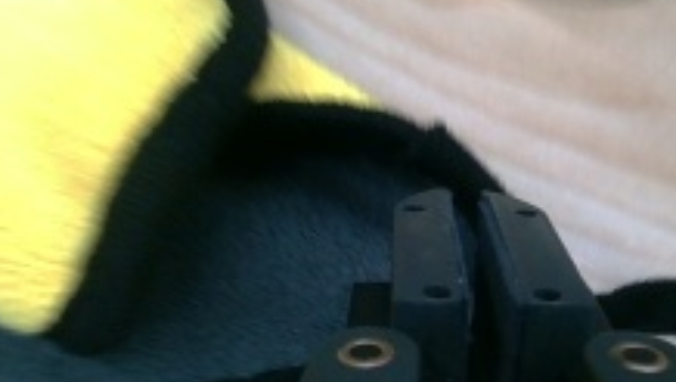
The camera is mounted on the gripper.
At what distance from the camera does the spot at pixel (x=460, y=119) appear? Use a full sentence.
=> The camera sees the spot at pixel (x=460, y=119) at a depth of 150 mm.
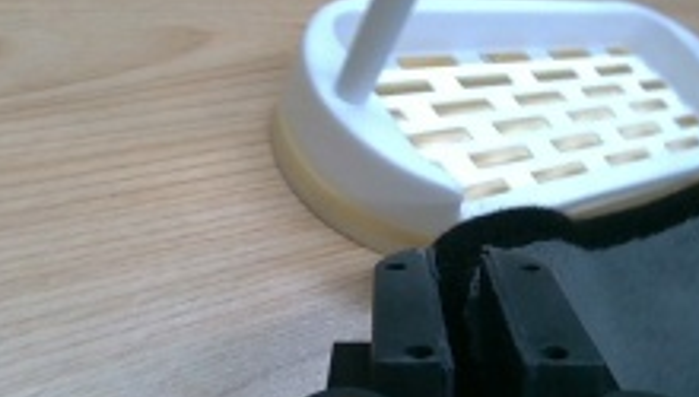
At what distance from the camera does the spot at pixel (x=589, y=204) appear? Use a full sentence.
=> The camera sees the spot at pixel (x=589, y=204) at a depth of 180 mm.
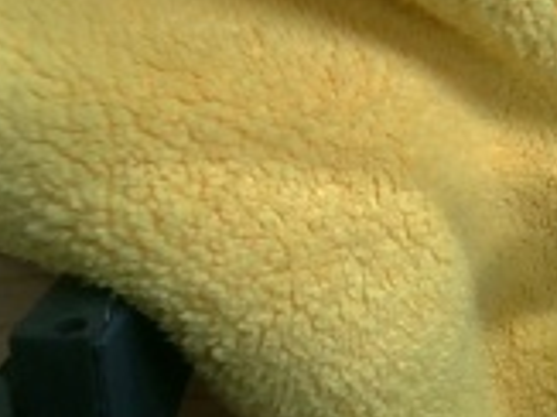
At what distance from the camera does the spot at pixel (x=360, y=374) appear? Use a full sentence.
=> The camera sees the spot at pixel (x=360, y=374) at a depth of 82 mm.
